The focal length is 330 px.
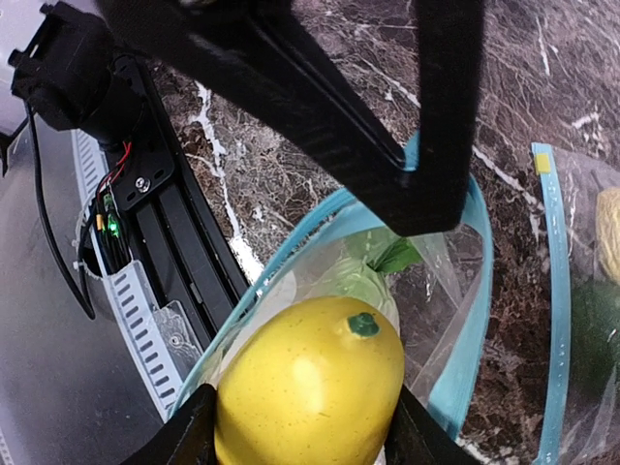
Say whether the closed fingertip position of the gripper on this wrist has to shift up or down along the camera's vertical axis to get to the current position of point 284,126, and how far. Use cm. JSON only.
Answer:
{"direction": "up", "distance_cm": 7.1}

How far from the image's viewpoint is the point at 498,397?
18.3 centimetres

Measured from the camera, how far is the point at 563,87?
21.4cm

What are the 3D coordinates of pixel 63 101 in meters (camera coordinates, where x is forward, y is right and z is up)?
(0.193, -0.180, 0.100)

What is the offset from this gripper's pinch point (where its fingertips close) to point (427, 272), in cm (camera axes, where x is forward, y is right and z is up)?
(12.1, 8.6, 2.5)

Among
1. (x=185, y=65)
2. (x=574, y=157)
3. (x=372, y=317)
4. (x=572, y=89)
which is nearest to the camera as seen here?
(x=185, y=65)

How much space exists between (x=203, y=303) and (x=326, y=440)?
0.208 meters

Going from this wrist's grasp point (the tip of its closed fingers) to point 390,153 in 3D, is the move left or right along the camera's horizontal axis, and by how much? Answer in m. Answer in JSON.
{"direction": "right", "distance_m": 0.018}

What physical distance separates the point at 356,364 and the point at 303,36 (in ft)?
0.242

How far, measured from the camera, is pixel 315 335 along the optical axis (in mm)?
72

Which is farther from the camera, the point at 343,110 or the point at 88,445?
the point at 88,445

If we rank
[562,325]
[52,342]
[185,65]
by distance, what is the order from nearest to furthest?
[185,65] → [562,325] → [52,342]

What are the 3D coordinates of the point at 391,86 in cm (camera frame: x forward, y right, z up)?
(25.0, 7.5, 12.1)

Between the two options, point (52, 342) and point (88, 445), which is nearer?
point (88, 445)

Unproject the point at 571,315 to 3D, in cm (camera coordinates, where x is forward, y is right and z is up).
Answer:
(15.3, 16.6, -5.0)

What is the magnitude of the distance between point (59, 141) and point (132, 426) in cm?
34.9

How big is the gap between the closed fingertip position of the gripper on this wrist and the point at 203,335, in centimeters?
16.8

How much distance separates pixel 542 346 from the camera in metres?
0.182

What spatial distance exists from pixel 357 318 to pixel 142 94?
0.335 m

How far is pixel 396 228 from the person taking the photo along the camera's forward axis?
0.070 m

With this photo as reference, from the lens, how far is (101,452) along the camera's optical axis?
237 mm

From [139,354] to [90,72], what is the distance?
0.234 metres

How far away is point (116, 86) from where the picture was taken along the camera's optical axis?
0.825 ft

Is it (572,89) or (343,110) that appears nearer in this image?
(343,110)

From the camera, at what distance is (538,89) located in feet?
0.720

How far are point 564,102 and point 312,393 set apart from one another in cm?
30.9

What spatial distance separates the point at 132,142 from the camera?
0.290 metres
